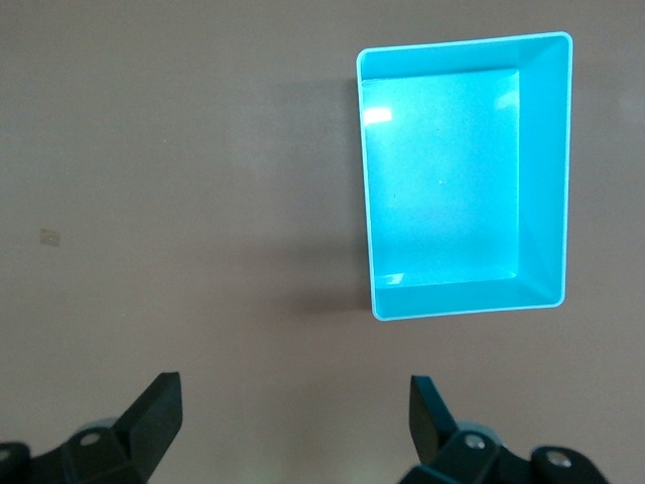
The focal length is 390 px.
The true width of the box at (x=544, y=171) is 9.9in.
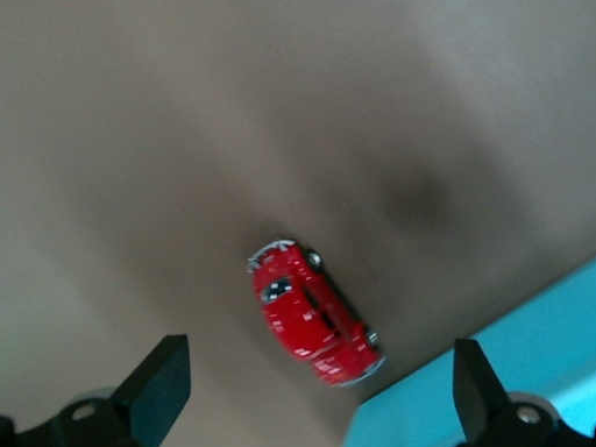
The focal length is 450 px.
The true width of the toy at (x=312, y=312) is 1.9in.
